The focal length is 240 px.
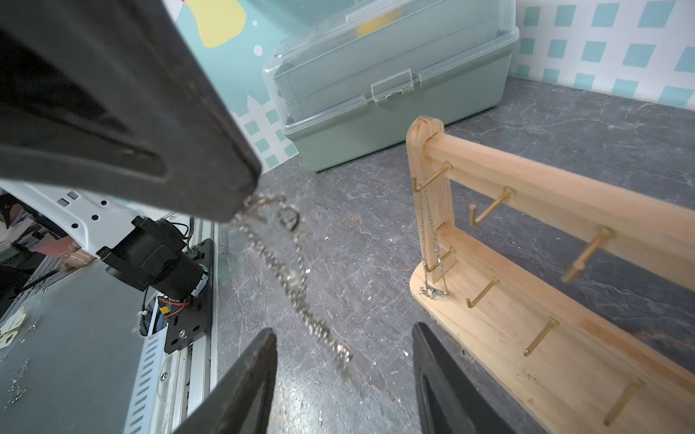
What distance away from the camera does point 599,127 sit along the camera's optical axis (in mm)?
360

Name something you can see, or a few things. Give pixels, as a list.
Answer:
- necklace (290, 277)

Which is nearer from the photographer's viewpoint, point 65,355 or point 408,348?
point 408,348

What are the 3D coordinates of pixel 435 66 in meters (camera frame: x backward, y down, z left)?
(-0.405, -0.224, -0.157)

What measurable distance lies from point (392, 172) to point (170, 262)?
39.0 cm

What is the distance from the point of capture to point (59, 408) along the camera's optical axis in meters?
0.353

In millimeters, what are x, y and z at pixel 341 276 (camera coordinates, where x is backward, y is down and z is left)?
(-344, 87, 1)

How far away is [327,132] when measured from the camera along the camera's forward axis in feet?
1.506

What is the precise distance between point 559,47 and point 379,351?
606 mm

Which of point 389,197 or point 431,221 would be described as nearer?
point 431,221

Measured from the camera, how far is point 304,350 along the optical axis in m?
0.292

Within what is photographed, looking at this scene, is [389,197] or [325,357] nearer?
[325,357]

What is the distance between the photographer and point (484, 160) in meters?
0.142

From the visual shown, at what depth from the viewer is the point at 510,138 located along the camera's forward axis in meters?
0.407

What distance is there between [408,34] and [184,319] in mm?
550

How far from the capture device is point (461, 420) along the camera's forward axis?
0.211ft

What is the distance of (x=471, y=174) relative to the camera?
0.495 ft

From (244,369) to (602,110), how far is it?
22.11 inches
